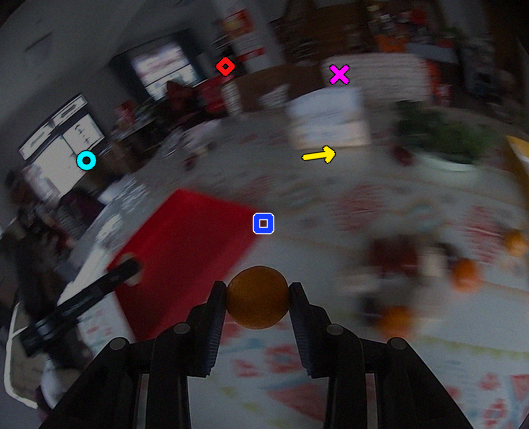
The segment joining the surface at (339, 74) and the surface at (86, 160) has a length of 517 cm.
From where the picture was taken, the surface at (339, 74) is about 69 cm away.
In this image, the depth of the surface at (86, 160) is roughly 355 cm.
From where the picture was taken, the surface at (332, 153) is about 39 cm away.
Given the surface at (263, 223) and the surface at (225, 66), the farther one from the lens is the surface at (225, 66).
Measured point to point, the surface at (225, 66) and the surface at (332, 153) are 291 cm apart.
